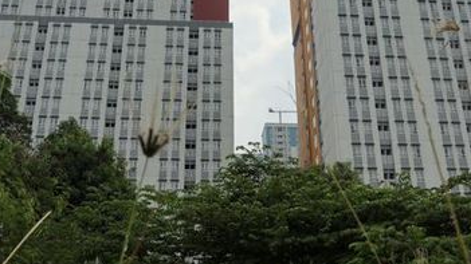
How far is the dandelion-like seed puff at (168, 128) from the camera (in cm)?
131.9
